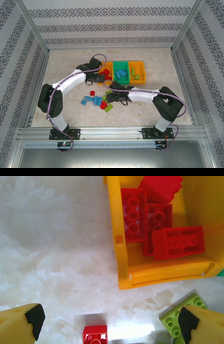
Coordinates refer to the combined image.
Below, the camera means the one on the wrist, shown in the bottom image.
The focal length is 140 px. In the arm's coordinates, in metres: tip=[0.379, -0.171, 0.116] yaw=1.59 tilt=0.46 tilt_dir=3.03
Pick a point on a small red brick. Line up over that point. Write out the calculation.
Small red brick: at (94, 335)
Spot straight below the gripper: (105, 285)
Offset right in the picture ≈ -0.014 m
Offset up in the picture ≈ -0.061 m
Picture right, in the arm's axes = (cos(yaw), sin(yaw)) = (cos(1.59), sin(1.59)) = (-0.019, 1.000)
Picture up, in the arm's axes = (-sin(yaw), cos(yaw)) = (-1.000, -0.019)
Move = offset right × picture right + offset up × picture up = -0.014 × (-0.019, 1.000) + (-0.061) × (-1.000, -0.019) = (0.061, -0.013) m
Target = tip + move = (0.379, -0.171) + (0.061, -0.013) = (0.440, -0.184) m
Distance to move = √(0.061² + (-0.013)²) = 0.062 m
Lined up before the move (within 0.02 m)? 0.062 ≥ 0.02, so no
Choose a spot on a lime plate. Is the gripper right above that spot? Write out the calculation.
Lime plate: at (171, 315)
Spot straight below the gripper: (105, 285)
Offset right in the picture ≈ 0.091 m
Offset up in the picture ≈ -0.039 m
Picture right, in the arm's axes = (cos(yaw), sin(yaw)) = (cos(1.59), sin(1.59)) = (-0.019, 1.000)
Picture up, in the arm's axes = (-sin(yaw), cos(yaw)) = (-1.000, -0.019)
Move = offset right × picture right + offset up × picture up = 0.091 × (-0.019, 1.000) + (-0.039) × (-1.000, -0.019) = (0.037, 0.092) m
Target = tip + move = (0.379, -0.171) + (0.037, 0.092) = (0.416, -0.079) m
Distance to move = √(0.037² + 0.092²) = 0.099 m
Lined up (within 0.02 m)? 0.099 ≥ 0.02, so no
